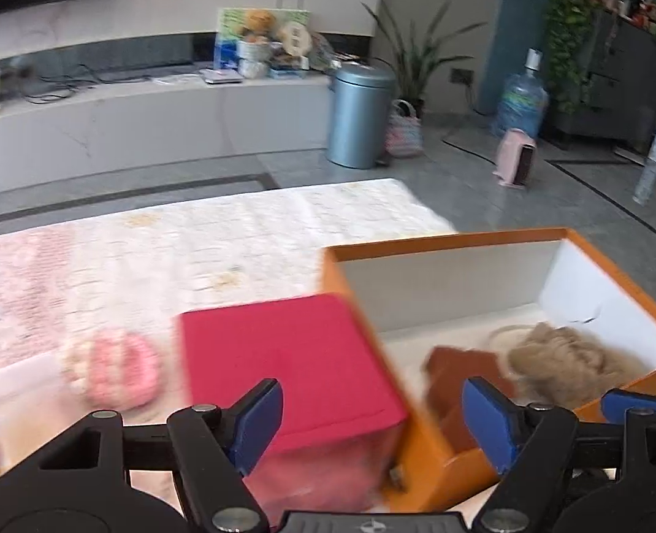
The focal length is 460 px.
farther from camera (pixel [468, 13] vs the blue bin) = Pixel [468, 13].
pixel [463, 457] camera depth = 0.22 m.
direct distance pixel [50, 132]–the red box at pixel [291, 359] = 1.67 m.
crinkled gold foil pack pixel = Not in view.
